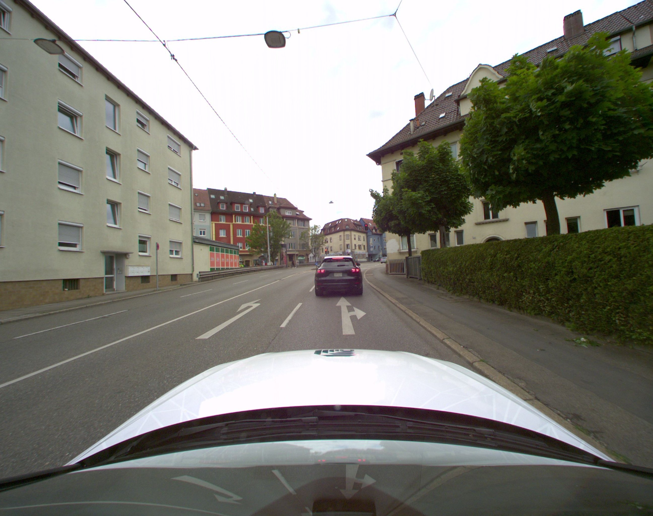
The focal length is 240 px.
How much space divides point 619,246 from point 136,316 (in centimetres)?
1089

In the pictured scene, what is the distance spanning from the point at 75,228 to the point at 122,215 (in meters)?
2.85

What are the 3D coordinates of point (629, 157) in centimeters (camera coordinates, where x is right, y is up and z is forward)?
(480, 157, 393)

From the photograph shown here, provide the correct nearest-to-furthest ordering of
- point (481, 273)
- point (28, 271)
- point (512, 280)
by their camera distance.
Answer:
point (512, 280) → point (481, 273) → point (28, 271)

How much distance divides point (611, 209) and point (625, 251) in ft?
45.5

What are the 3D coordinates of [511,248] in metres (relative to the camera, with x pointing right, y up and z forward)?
(3.86, 0.16, 5.23)

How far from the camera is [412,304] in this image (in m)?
7.42

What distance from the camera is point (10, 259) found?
31.8ft

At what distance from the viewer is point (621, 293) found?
324 centimetres

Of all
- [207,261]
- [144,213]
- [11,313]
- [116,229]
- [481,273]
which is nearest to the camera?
[481,273]

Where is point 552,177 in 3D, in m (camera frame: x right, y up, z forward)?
(4.16, 1.46, 4.60)

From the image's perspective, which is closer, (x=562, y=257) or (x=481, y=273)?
(x=562, y=257)

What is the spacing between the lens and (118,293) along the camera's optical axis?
14.3m

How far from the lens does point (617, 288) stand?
3.27m

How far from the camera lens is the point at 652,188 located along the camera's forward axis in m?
11.4

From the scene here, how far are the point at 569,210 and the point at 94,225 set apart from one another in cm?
2554

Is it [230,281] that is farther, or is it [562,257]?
[230,281]

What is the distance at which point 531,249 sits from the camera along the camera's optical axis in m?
4.70

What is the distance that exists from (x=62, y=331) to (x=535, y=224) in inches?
812

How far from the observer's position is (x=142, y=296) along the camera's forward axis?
1335 centimetres

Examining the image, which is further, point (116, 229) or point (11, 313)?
point (116, 229)

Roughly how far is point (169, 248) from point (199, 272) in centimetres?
283

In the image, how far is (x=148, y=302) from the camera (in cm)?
1070
